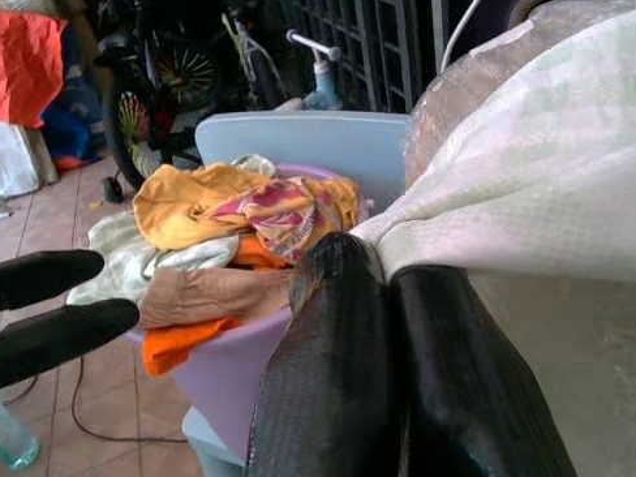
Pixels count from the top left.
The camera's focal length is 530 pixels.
Q1. Point (564, 210) — depth?
a) 75 millimetres
b) 36 millimetres
A1. a

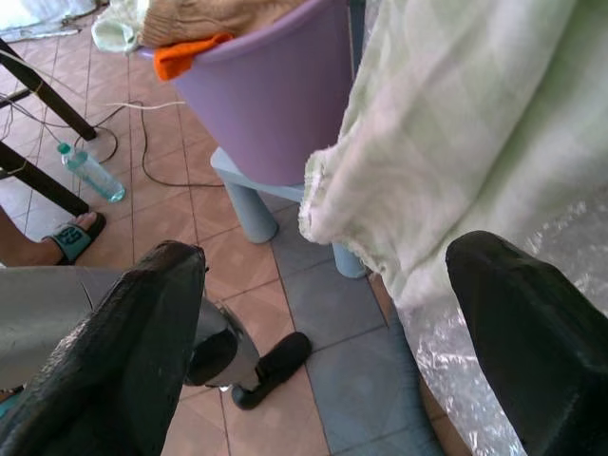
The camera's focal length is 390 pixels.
Q2. The purple laundry basin near (275, 104) — depth?
a) 927 millimetres
b) 505 millimetres
c) 275 millimetres
d) 1702 millimetres
A2. b

